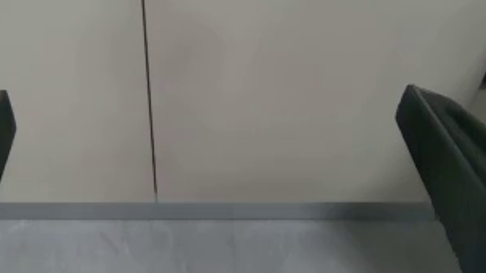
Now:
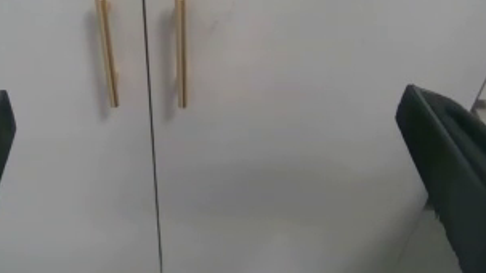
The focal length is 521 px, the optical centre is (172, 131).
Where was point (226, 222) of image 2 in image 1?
[235, 107]
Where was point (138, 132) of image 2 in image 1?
out of view
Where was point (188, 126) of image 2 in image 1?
out of view
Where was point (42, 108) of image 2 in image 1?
out of view
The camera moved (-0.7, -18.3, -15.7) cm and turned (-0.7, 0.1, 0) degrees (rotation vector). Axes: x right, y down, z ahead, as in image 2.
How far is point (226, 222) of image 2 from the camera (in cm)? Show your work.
In image 1: (235, 107)
Lens distortion: small
Corrected for the turn = (235, 107) rotated by (0.7, -0.1, 0) degrees = (234, 101)
Shift in y = 101 − 222 = -121 px
Pixels from centre = 101 − 131 = -30 px
Depth = (focal length × move down − pixels from centre × move ahead) ÷ shift = (521 × (-18.3) − (-30) × (-15.7)) ÷ (-121) = (-9534.3 − 471) ÷ (-121) = -10005.3 ÷ (-121) = 82.7 cm
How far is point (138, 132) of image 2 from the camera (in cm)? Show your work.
In image 1: out of view, so can't triangulate
Depth by eye ≈ 68.9 cm
